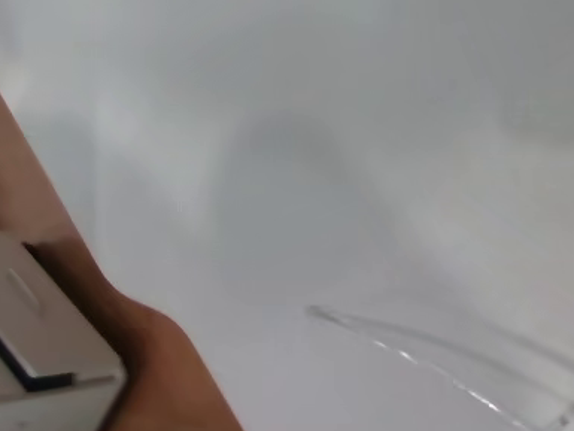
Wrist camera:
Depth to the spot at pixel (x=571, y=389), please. ~0.322 m.
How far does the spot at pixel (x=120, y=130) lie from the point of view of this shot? ~0.462 m.
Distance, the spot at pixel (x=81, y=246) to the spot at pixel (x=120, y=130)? ~1.046 m.
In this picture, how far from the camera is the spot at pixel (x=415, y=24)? ~0.368 m.
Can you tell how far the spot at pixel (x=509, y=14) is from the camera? ~0.343 m.
